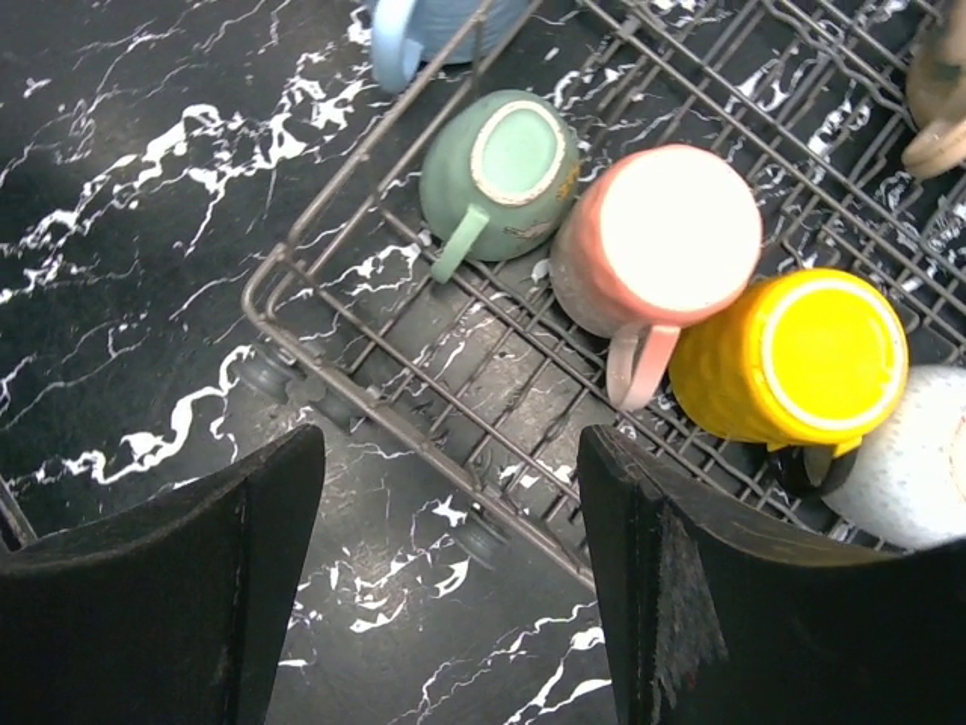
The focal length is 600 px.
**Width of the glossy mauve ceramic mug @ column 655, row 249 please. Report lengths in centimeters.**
10.8 cm

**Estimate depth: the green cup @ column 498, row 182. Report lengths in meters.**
0.283 m

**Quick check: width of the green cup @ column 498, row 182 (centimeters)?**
8.7 cm

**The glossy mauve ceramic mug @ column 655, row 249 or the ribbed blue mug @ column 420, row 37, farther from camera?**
The ribbed blue mug

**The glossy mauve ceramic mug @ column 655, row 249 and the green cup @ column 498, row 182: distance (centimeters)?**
8.1 cm

